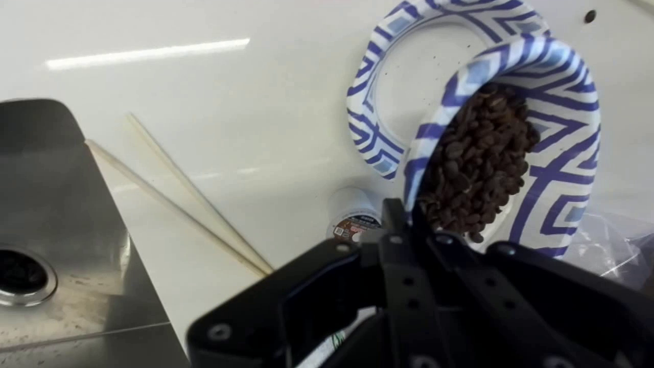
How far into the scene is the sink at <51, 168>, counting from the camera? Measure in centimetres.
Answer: around 46.6 cm
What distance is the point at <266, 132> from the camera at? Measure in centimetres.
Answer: around 29.4 cm
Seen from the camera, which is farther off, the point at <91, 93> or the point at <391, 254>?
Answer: the point at <91, 93>
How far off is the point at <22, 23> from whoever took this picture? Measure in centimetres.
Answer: around 24.0 cm
